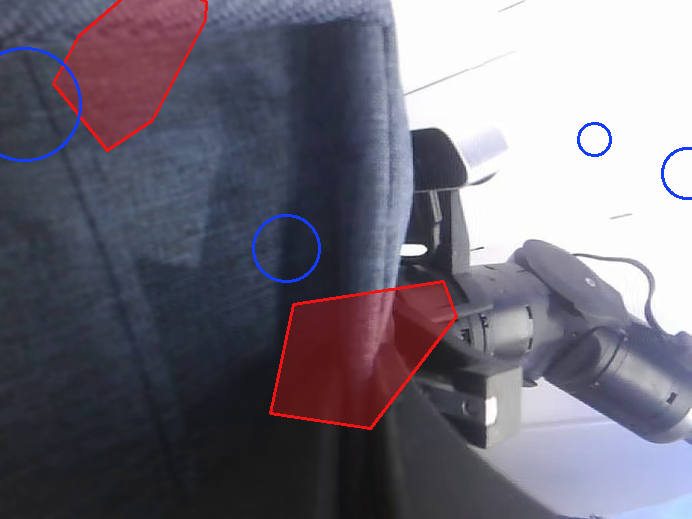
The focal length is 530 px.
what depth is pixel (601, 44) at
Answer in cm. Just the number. 74.9
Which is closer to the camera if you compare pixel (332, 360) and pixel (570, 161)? pixel (332, 360)
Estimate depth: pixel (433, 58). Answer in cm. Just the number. 81.5
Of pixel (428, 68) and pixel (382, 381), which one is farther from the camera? pixel (428, 68)
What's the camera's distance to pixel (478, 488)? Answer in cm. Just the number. 6.8
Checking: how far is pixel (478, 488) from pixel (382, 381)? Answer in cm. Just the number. 3.4
